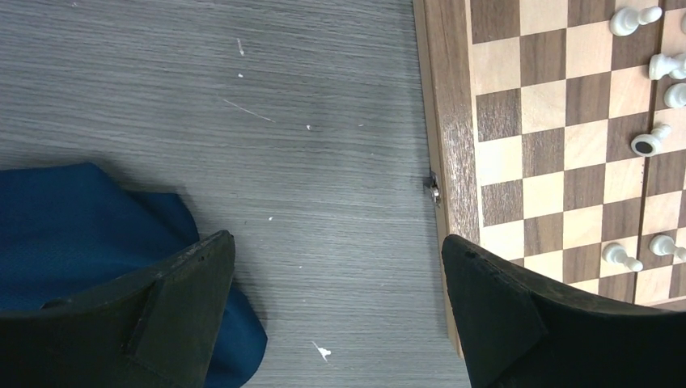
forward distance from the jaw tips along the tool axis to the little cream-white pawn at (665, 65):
122 millimeters
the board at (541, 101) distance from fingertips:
173 millimeters
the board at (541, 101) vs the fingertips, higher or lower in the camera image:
higher
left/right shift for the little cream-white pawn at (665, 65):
207 millimeters to the right
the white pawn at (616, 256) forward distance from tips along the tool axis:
48 millimeters
